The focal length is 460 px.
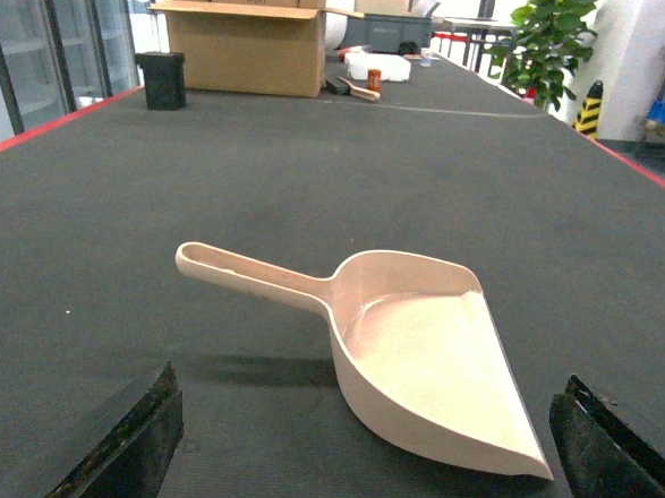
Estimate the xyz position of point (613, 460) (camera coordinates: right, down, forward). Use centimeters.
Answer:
(5.0, 3.8, 7.9)

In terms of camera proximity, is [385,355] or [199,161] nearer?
[385,355]

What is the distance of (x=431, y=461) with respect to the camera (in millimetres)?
295

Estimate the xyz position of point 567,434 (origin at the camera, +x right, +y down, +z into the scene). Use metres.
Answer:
(0.050, 0.040, 0.095)

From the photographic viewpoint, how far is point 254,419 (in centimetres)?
32.6

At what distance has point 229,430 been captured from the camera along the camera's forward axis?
1.042 feet

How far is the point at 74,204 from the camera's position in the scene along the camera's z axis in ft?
2.199

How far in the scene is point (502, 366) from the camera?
0.377 metres

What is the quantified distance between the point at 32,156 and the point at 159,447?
0.987m

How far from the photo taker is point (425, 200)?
717mm

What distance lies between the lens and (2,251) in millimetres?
536

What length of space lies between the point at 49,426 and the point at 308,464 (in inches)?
7.14

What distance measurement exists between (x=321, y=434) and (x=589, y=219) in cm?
55.5

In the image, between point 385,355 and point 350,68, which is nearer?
point 385,355

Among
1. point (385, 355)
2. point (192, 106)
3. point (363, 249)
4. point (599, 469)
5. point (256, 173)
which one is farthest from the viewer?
point (192, 106)

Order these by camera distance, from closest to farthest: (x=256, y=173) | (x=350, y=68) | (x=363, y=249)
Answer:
(x=363, y=249) → (x=256, y=173) → (x=350, y=68)

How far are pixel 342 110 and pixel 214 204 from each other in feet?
2.404

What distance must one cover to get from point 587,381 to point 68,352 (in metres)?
0.430

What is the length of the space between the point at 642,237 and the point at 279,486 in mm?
591

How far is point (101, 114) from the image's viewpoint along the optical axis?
1216mm

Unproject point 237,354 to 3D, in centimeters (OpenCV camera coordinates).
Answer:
(-8.2, 9.1, 38.7)

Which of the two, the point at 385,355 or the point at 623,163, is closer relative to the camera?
the point at 385,355

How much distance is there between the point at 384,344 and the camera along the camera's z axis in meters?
0.395
